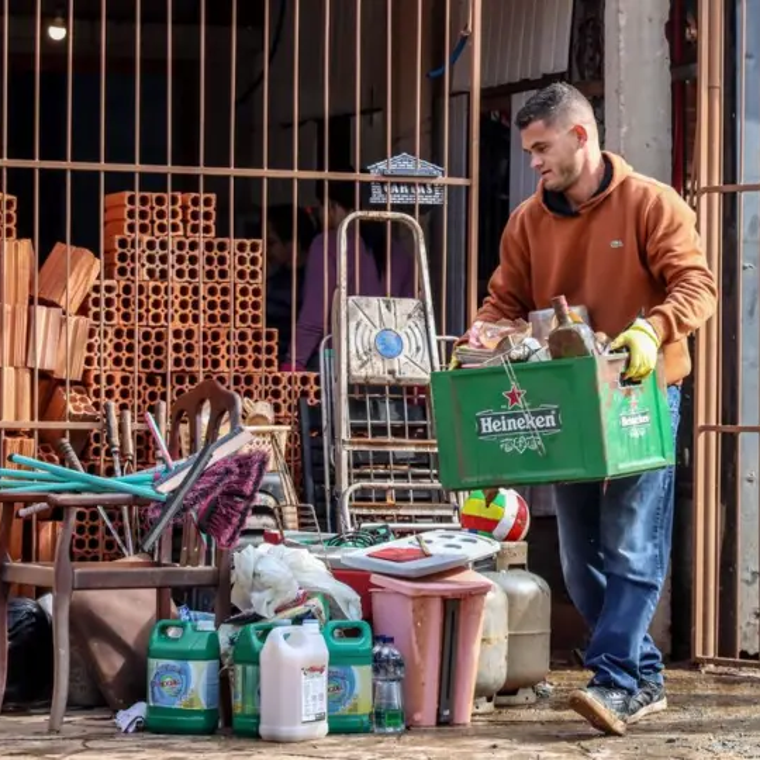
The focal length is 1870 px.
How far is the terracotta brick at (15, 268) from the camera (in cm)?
798.4
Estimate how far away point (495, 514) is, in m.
7.062
